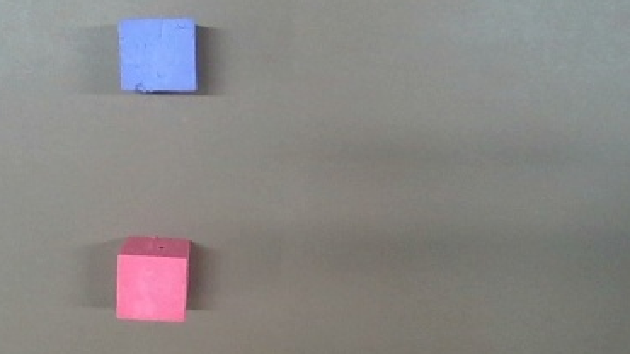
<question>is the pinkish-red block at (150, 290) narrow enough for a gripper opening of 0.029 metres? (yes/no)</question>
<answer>No.</answer>
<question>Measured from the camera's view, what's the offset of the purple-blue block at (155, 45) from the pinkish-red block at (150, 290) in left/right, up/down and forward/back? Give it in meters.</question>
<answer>right 0.009; up 0.206; back 0.035</answer>
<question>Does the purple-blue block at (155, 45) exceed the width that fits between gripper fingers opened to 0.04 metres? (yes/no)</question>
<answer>Yes.</answer>
